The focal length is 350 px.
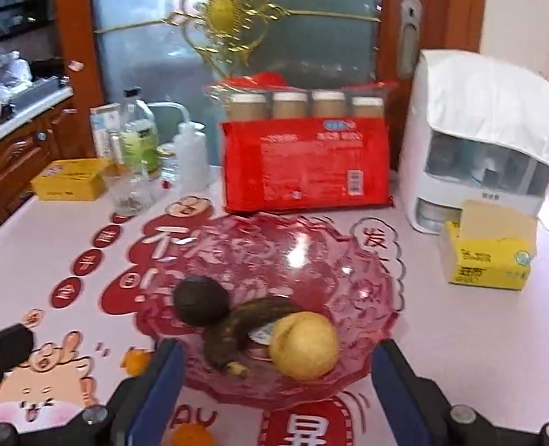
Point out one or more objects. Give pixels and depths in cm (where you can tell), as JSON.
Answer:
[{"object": "yellow pear", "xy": [303, 344], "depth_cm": 29.9}, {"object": "pink glass fruit bowl", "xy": [368, 271]}, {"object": "dark avocado", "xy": [201, 301], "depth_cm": 35.1}, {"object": "blackened banana", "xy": [242, 323], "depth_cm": 37.5}]

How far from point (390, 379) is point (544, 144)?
1.626ft

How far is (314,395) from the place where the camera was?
268 mm

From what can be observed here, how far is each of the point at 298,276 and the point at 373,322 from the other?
0.14 meters

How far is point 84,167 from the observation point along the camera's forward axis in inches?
26.53

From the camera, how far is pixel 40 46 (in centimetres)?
173.9

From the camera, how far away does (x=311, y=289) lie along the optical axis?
0.45 meters

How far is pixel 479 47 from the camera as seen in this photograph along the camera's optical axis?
503 mm

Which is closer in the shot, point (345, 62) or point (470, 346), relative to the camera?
point (470, 346)

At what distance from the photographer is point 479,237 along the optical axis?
452mm

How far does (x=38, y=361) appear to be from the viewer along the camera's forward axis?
0.35 m

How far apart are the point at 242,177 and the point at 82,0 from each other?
0.56 meters

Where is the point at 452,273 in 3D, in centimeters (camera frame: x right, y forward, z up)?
(25.3, 44.9, -6.8)

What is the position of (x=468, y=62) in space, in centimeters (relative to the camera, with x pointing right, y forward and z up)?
(27.4, 40.6, 23.6)

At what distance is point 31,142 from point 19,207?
31.9cm

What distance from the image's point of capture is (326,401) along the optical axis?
1.074 ft

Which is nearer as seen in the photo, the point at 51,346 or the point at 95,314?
the point at 51,346

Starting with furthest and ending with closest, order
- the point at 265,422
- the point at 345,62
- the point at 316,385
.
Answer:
the point at 345,62 → the point at 265,422 → the point at 316,385
